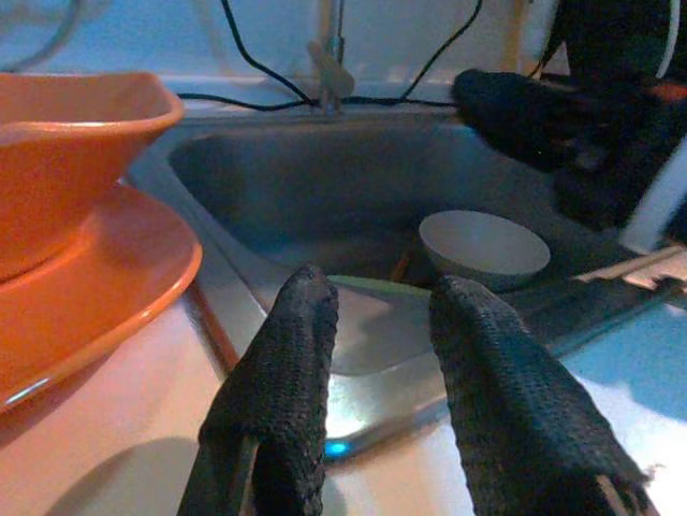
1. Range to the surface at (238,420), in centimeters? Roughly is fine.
6 centimeters
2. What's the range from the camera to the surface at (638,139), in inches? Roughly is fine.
6 inches
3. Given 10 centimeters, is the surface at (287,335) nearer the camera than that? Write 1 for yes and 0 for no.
1
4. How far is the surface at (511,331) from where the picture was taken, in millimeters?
74 millimeters
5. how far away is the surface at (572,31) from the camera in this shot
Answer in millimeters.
573 millimeters
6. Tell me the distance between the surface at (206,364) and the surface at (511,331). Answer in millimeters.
100 millimeters
